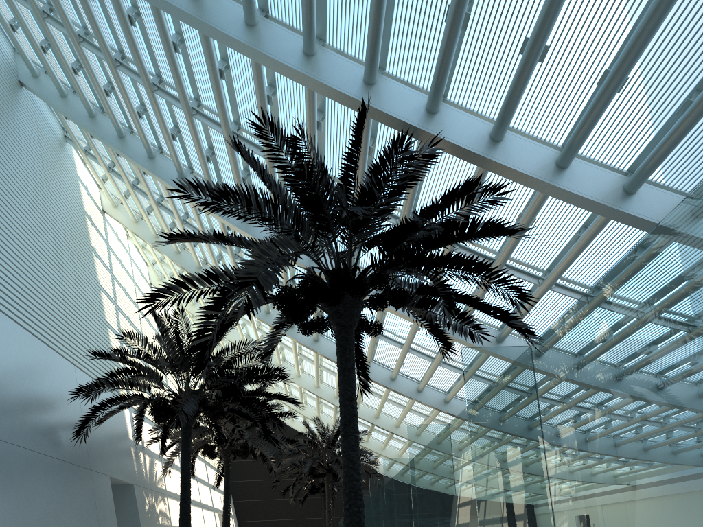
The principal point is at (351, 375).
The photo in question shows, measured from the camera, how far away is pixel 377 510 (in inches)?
483

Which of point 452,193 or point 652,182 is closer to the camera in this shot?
point 452,193

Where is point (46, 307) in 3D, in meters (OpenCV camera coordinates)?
(-6.71, -1.48, 13.16)

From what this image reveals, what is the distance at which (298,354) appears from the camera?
76.0 feet

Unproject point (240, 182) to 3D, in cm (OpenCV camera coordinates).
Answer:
(-240, -418, 1297)

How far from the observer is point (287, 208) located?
7.83m

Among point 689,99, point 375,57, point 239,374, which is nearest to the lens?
point 689,99

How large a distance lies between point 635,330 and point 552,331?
1.00m

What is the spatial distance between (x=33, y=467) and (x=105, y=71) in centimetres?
874

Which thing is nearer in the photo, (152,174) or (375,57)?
(375,57)

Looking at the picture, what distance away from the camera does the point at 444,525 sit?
6.70 metres

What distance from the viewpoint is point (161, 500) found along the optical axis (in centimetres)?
1916

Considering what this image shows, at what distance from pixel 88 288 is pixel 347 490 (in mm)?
12692

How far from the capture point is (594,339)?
10.9 feet

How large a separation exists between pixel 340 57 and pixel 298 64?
1.97ft

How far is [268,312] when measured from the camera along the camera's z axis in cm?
2018

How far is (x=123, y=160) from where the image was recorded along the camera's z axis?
17350 millimetres

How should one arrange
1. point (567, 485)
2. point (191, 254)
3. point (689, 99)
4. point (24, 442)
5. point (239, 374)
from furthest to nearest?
point (191, 254) > point (239, 374) > point (24, 442) > point (689, 99) > point (567, 485)

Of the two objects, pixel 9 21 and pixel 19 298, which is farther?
pixel 9 21

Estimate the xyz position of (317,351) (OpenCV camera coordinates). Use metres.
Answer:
(-1.13, -0.77, 19.95)

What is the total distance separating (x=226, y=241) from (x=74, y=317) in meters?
8.87

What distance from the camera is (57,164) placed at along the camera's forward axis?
16.8 meters

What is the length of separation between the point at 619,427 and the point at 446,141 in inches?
240
